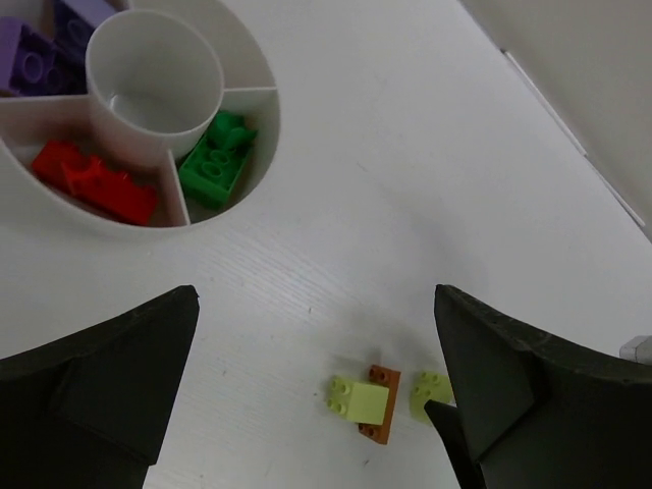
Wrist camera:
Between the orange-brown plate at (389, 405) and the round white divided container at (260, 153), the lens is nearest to the round white divided container.
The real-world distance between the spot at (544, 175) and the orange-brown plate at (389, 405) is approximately 15.5 inches.
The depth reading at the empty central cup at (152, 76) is 9.1 inches.
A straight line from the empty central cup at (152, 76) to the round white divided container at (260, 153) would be 3.0 inches long.
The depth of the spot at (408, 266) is 16.1 inches.
